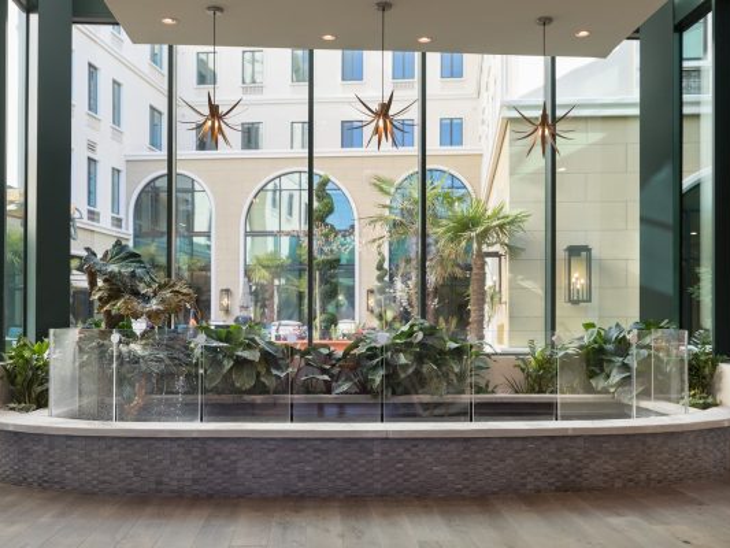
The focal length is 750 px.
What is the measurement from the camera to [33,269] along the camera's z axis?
22.6ft

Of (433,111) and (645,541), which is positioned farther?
(433,111)

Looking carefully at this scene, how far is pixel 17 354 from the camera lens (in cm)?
597

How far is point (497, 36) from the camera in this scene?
629cm

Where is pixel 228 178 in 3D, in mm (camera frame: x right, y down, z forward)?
(-1407, -978, 7726)

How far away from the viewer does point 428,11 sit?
5783mm

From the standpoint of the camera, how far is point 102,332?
5369mm

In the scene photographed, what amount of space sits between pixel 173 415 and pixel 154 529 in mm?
1039

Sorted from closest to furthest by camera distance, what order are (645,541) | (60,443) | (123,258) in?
(645,541)
(60,443)
(123,258)

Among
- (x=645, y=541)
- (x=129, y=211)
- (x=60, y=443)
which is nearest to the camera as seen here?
(x=645, y=541)

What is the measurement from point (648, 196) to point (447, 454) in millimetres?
4094

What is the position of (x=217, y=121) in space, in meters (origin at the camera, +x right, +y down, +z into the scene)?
(-1.18, -1.22, 5.99)

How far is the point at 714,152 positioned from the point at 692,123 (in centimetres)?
80

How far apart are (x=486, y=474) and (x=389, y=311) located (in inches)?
111

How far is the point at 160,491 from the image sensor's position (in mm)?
4926

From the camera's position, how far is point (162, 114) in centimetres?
762

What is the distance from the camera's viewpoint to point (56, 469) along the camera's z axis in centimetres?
506

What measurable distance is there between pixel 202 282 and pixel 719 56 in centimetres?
527

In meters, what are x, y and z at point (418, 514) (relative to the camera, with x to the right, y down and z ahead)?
(0.33, 1.47, 4.60)

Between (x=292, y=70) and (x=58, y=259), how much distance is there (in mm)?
2998

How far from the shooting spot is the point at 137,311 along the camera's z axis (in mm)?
5998

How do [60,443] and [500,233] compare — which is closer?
[60,443]

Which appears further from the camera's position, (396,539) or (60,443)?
(60,443)
